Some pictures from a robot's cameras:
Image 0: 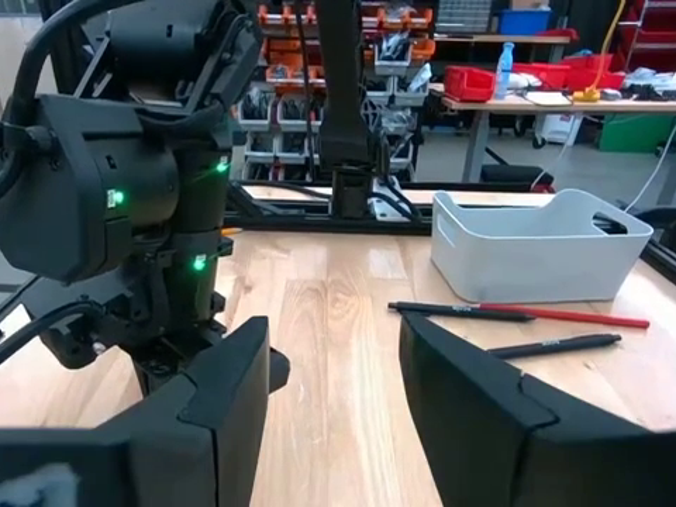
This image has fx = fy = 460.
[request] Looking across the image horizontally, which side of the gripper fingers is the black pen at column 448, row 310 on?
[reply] Right
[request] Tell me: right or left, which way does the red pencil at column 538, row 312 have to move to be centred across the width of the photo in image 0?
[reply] Left
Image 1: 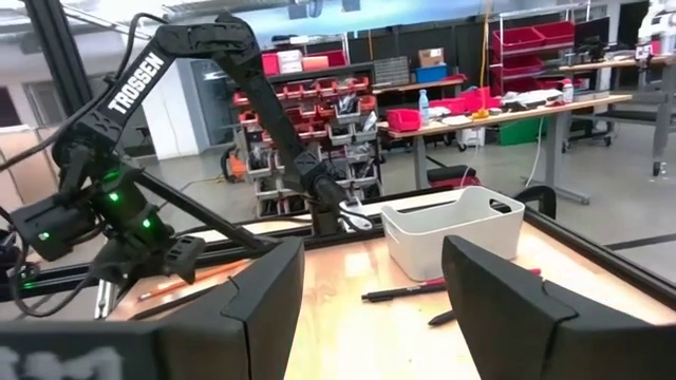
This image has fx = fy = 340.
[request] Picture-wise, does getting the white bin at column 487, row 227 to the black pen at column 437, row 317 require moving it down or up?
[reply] Down
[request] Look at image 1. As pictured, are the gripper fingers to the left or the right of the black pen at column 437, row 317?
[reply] Left
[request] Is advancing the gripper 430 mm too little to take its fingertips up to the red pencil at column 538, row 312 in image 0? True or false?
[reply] False
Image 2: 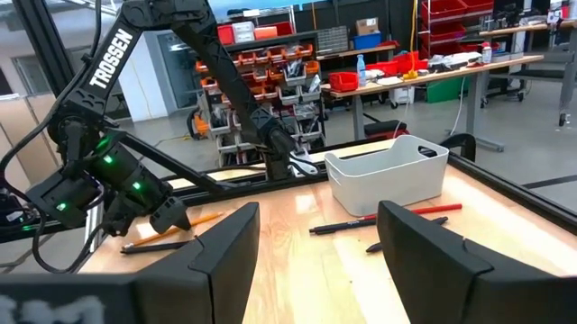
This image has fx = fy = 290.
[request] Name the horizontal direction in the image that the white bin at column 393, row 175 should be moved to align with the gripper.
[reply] Left
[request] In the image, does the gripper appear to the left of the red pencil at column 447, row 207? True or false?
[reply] True
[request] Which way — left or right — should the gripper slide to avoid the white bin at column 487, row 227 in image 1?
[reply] Left
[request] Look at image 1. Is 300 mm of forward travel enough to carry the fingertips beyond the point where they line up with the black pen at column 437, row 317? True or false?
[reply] True
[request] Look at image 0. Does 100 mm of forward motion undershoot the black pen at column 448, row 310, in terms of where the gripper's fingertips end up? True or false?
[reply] True
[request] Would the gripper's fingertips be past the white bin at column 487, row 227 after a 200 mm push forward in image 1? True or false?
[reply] False
